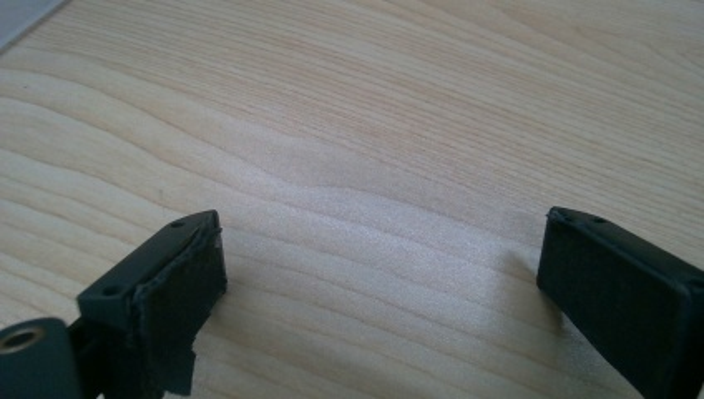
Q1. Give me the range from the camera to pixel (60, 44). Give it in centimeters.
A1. 14.4 centimeters.

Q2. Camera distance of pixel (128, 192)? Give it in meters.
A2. 0.113 meters.

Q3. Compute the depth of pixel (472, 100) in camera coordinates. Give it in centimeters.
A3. 13.0 centimeters.

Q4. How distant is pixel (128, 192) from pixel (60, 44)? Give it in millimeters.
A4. 82 millimeters.

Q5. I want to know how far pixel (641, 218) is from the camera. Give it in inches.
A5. 4.3 inches.

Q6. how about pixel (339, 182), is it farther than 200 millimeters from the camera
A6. No.

